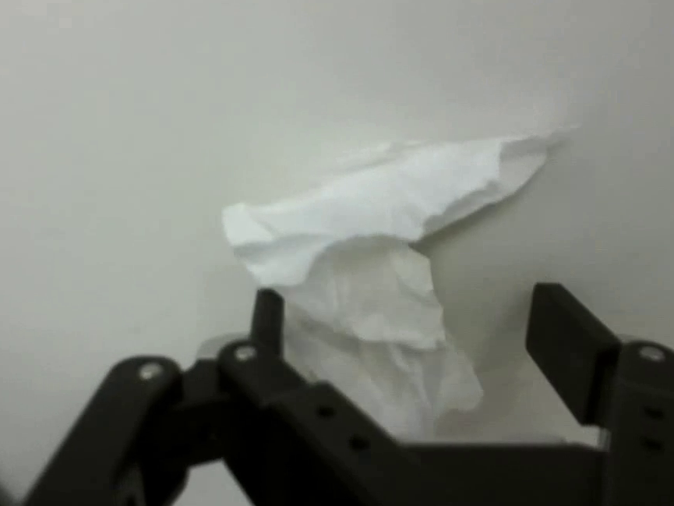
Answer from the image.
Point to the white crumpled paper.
(374, 277)
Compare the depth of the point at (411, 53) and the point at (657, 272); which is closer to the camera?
The point at (411, 53) is in front.
